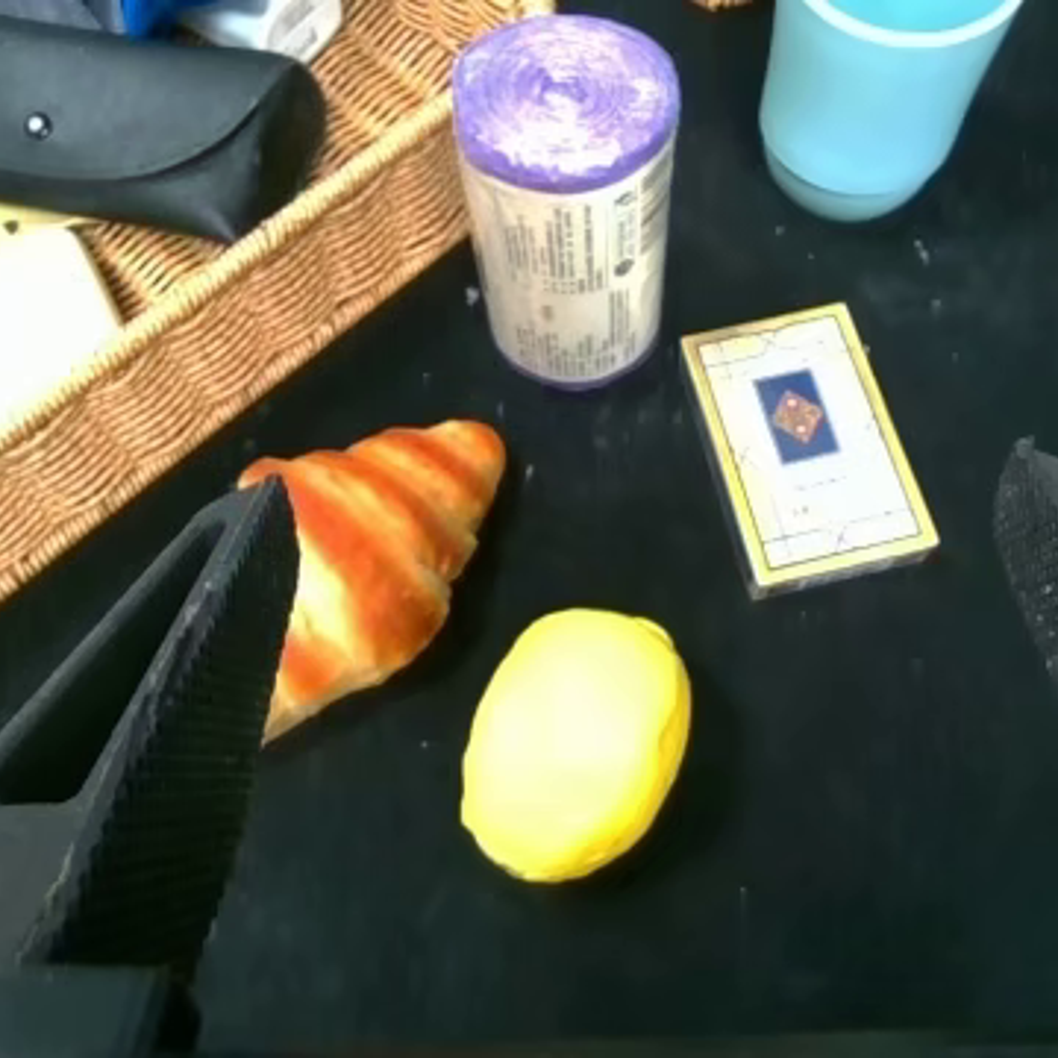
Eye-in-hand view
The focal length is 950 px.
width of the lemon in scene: 6 centimeters.
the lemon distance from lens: 25 centimeters.
